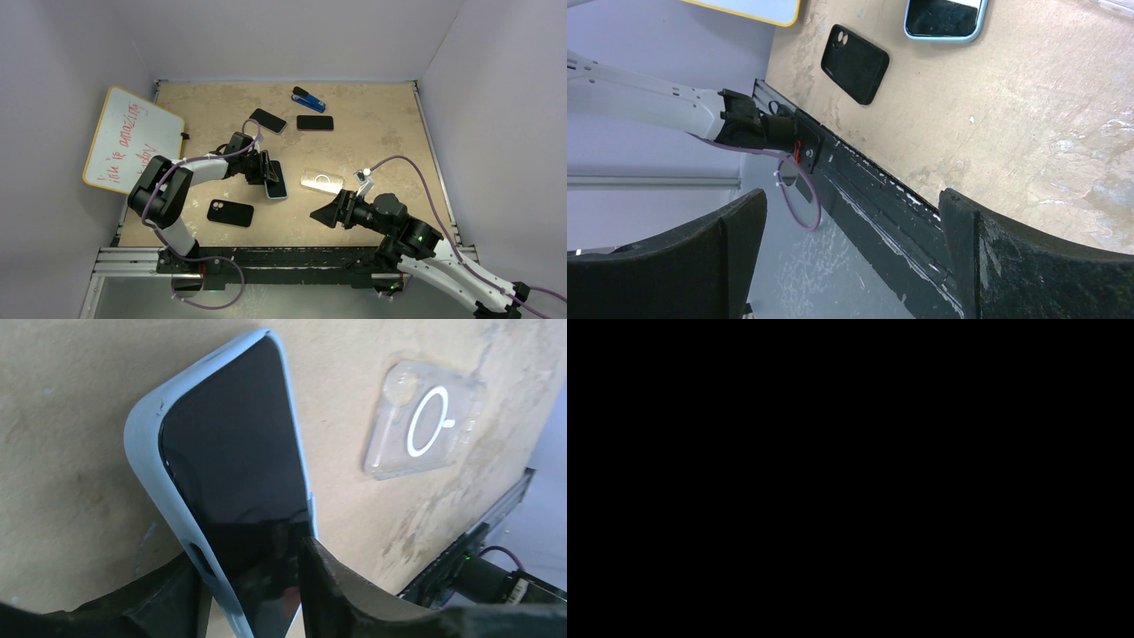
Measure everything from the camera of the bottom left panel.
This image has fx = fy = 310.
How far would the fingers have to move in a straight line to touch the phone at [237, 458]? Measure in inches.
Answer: 2.2 inches
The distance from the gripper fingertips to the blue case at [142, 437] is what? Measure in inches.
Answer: 3.2 inches
